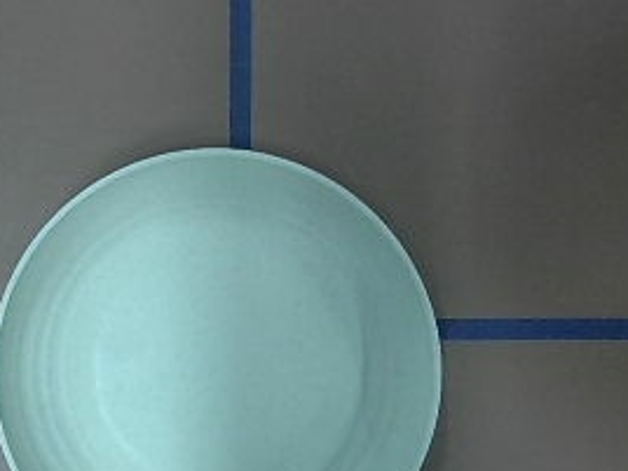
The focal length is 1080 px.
The camera is separated from the spot at pixel 547,249 by 0.525 meters.
The camera sees the spot at pixel 270,455 at a depth of 0.505 meters.
The z-distance from the camera to the spot at pixel 392,336 is 0.505 meters.
The camera sees the spot at pixel 467,404 at a depth of 0.519 meters.
The distance between the lens and the spot at pixel 151,52 is 0.503 meters.
